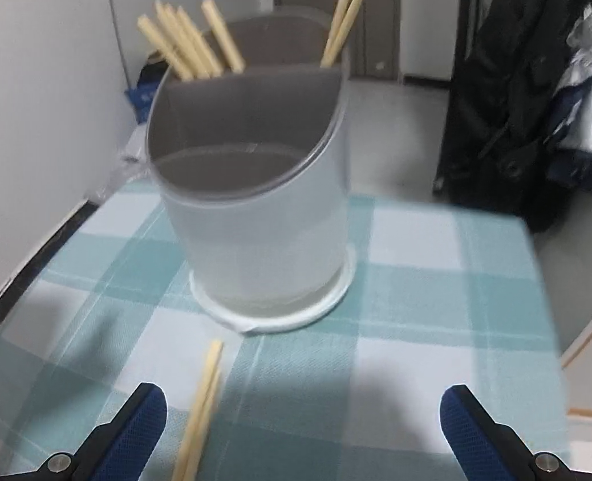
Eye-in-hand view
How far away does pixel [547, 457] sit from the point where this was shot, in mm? around 56 mm
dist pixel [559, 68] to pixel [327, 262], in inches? around 14.1 in
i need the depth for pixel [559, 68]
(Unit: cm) around 27.8 cm
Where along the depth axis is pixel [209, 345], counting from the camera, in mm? around 214 mm
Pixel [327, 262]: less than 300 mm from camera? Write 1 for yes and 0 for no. 1
